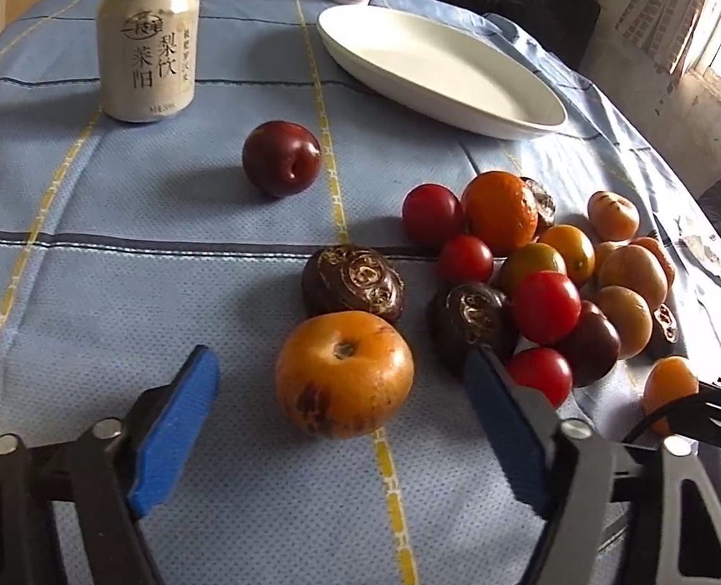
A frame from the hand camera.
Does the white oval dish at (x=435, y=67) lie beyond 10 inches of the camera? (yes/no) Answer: yes
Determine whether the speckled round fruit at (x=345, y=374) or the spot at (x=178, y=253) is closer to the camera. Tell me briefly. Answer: Should be the speckled round fruit at (x=345, y=374).
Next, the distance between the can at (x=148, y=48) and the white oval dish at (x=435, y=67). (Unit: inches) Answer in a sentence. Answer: The distance is about 11.9 inches.
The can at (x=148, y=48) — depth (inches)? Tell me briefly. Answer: 6.2 inches or so.
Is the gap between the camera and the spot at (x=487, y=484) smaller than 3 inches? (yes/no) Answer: no
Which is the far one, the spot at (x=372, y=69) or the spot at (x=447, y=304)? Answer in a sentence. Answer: The spot at (x=372, y=69) is further away.
